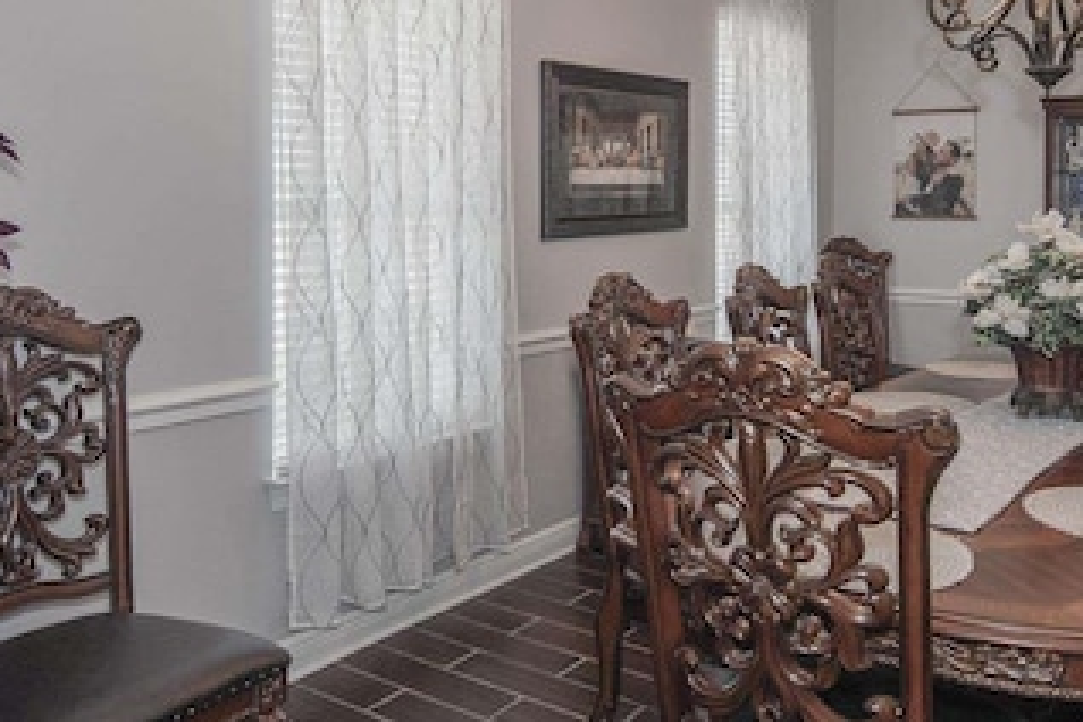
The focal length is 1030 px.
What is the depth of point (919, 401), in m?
2.938
